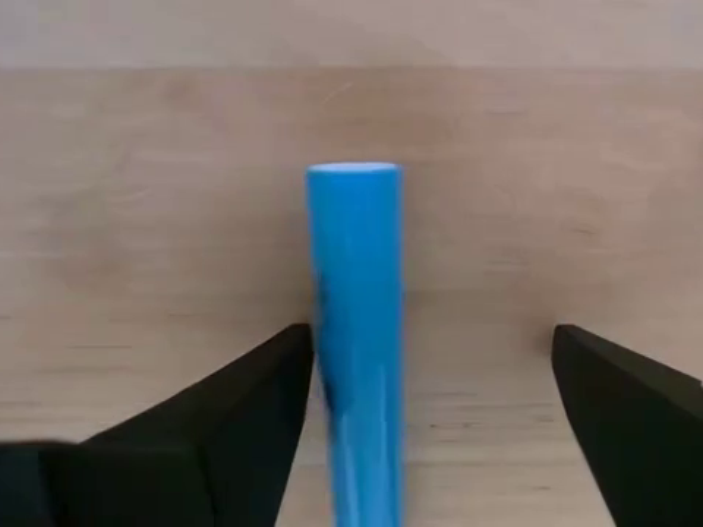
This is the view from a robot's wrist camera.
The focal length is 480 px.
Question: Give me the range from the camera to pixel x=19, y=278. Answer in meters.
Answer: approx. 0.114 m

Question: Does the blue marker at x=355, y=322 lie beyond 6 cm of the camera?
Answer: yes

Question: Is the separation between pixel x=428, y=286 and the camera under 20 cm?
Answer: yes

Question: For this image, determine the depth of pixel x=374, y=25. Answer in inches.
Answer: approx. 3.7 in

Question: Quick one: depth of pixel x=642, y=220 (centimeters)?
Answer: approx. 10.5 cm

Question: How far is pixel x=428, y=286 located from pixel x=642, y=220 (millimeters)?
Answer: approx. 53 mm

